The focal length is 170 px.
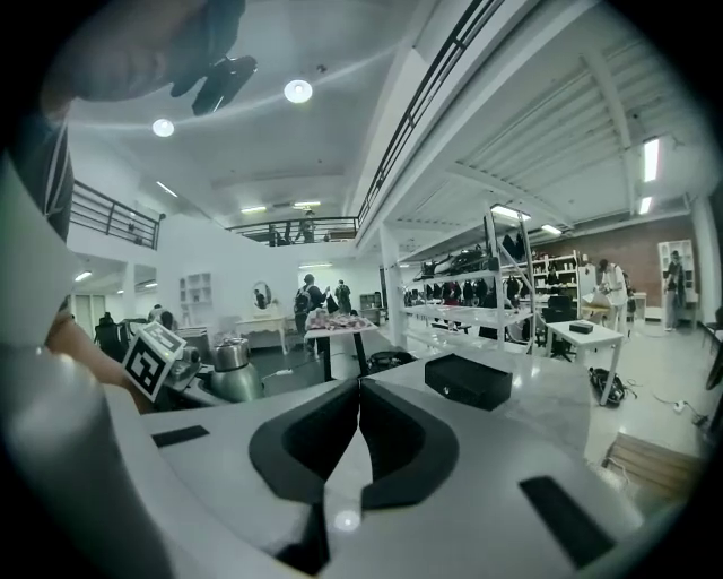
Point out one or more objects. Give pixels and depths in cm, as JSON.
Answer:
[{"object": "black box", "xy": [468, 382], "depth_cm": 39.3}]

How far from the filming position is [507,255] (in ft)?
3.688

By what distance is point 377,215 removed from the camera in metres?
3.249

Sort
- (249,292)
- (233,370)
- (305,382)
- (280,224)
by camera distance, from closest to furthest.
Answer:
(233,370), (305,382), (249,292), (280,224)

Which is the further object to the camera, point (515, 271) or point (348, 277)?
point (348, 277)

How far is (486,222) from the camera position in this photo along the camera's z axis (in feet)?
3.625

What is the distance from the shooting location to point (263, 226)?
5.140 m

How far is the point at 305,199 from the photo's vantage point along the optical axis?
23.120 ft

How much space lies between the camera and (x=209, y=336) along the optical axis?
2786 mm

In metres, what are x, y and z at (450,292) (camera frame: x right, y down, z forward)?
(1.434, -0.045, 2.563)

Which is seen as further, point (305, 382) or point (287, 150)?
point (287, 150)

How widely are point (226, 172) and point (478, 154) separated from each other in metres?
6.960

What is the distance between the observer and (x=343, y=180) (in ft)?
20.003

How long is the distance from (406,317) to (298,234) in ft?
14.743

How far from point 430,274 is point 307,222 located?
4883mm

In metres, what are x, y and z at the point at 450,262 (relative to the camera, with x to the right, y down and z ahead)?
(0.986, -0.357, 1.747)

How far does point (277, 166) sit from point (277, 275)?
4.152m

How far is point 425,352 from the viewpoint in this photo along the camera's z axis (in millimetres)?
3069
